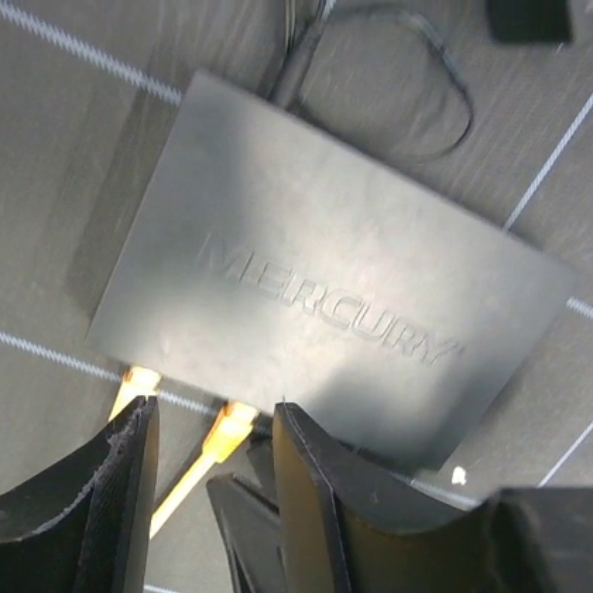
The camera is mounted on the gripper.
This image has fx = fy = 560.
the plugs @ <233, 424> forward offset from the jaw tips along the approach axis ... 37 mm
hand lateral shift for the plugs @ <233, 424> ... 6 mm to the right
